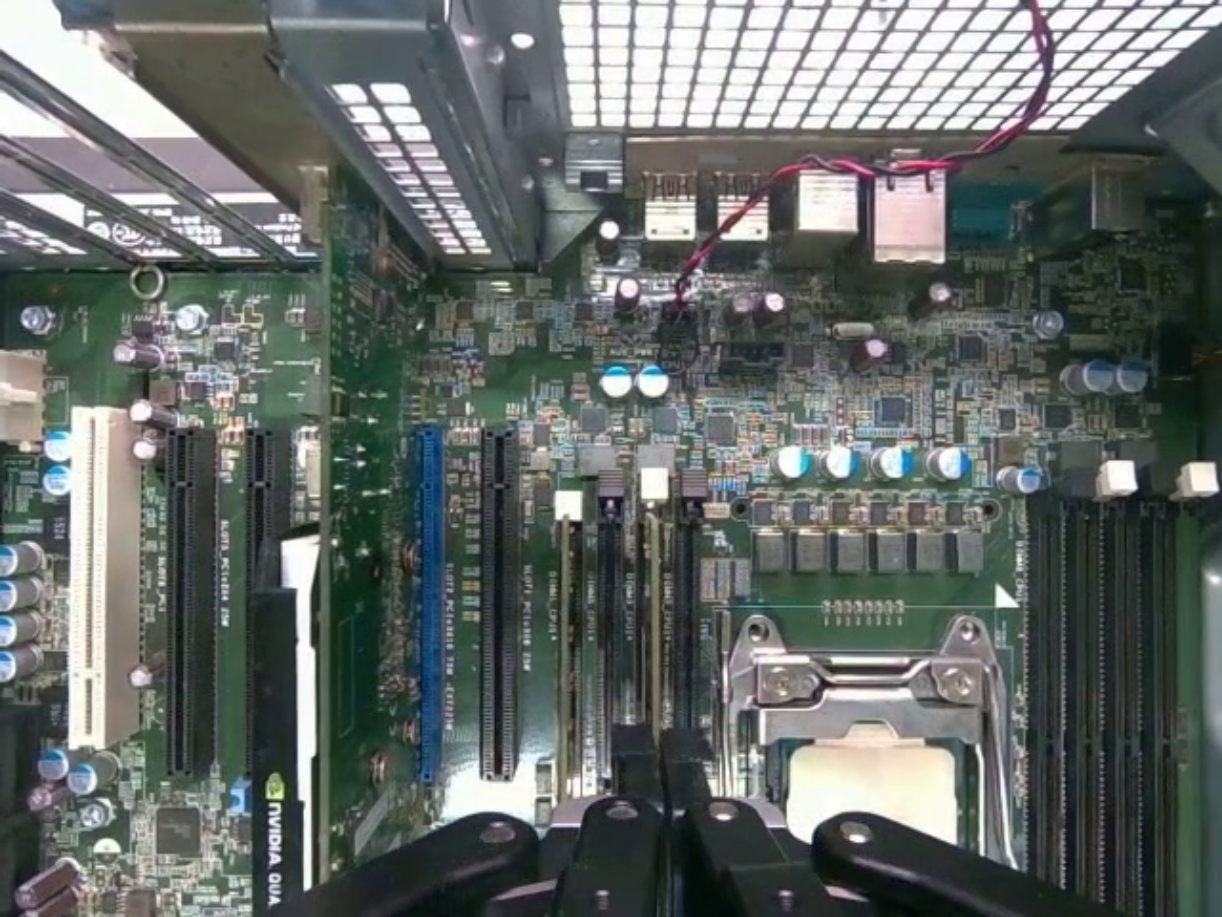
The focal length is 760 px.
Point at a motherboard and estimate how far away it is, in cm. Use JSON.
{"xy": [808, 520], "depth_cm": 20.0}
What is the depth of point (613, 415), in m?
0.201
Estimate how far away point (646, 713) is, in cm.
19.7
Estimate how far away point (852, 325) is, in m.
0.199
